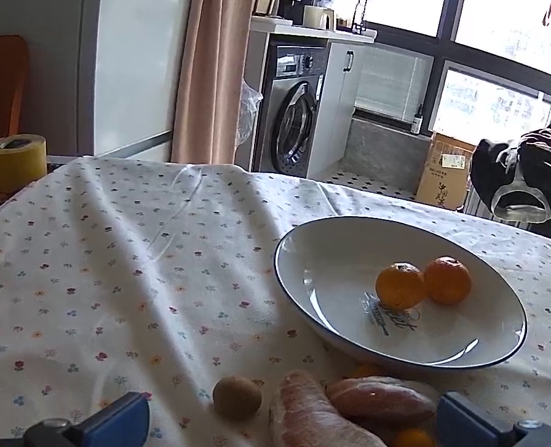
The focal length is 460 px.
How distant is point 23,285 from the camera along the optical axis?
325mm

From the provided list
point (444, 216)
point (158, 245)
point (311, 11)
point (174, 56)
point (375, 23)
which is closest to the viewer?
point (158, 245)

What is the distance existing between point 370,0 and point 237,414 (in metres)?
3.00

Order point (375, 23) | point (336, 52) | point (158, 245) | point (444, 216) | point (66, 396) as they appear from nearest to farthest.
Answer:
point (66, 396), point (158, 245), point (444, 216), point (336, 52), point (375, 23)

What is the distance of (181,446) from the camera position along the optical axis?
0.22 metres

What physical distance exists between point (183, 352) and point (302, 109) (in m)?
1.89

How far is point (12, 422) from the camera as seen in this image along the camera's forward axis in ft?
0.70

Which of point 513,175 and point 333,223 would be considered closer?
point 333,223

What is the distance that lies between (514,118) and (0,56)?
2743 mm

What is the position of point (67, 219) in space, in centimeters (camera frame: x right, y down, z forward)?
(-21.0, -0.9, 42.9)

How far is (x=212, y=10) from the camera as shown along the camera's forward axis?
3.911ft

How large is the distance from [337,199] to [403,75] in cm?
254.0

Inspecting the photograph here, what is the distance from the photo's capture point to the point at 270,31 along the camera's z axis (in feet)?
5.24

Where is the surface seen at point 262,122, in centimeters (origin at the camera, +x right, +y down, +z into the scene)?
(-5.1, -39.9, 177.1)

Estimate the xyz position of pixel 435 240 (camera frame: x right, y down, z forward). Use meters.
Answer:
(0.154, 0.014, 0.424)

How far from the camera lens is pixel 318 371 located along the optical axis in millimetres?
294

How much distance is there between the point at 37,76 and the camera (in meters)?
0.99

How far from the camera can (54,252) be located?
373 mm

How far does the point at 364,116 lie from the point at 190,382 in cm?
287.8

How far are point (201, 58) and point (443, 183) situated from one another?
167.8cm

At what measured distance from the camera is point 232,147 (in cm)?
146.8

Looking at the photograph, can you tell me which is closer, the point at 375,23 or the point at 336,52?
the point at 336,52
